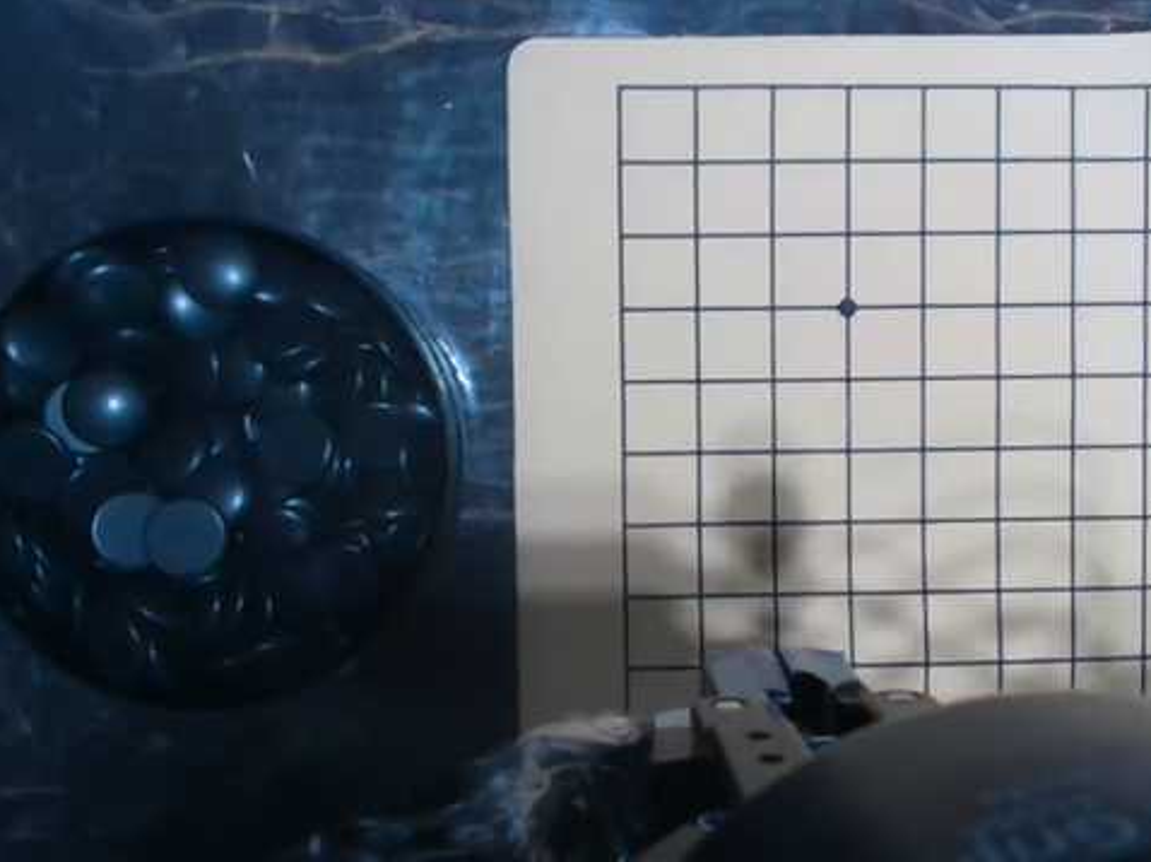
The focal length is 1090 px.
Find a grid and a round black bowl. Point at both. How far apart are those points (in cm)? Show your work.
Grid: at (981, 287), depth ≈ 34.3 cm
Round black bowl: at (210, 444), depth ≈ 28.9 cm
Gap in the image plane ≈ 22.9 cm
Depth gap = 34.3 - 28.9 = 5.4 cm
Total distance = √(gap in the image plane² + depth gap²) = √(22.9² + 5.4²) = 23.5 cm
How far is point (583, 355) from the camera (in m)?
0.34
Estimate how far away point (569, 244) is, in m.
0.34
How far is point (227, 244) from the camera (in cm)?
28.5
